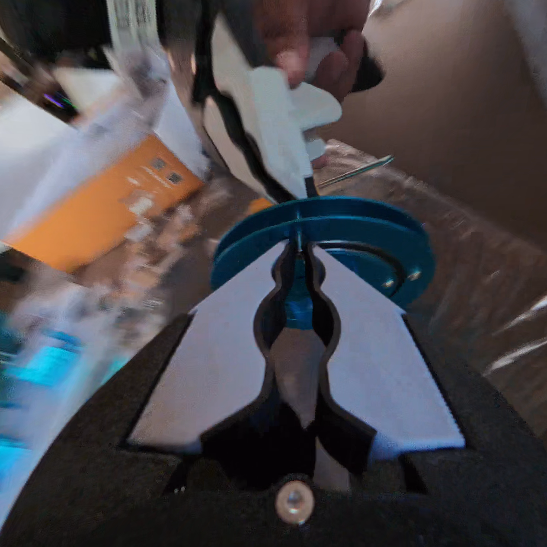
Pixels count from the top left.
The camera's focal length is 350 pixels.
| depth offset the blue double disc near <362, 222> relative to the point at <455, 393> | 7 cm. |
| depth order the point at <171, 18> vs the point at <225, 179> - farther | The point at <225, 179>. |
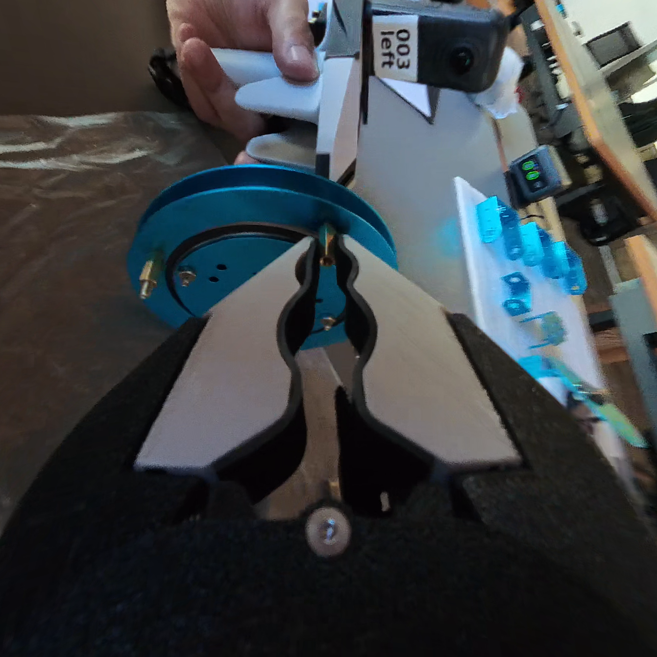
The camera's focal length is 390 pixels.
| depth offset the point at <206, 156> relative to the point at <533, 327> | -23 cm. |
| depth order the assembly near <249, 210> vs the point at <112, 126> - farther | The point at <112, 126>. |
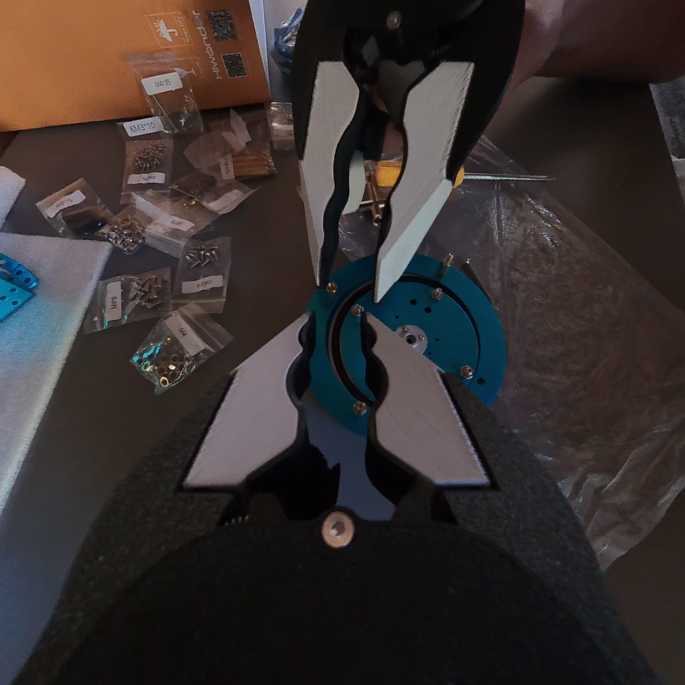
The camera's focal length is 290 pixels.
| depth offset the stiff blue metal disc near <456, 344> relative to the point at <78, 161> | -8 cm. |
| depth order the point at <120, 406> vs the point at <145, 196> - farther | The point at <145, 196>. |
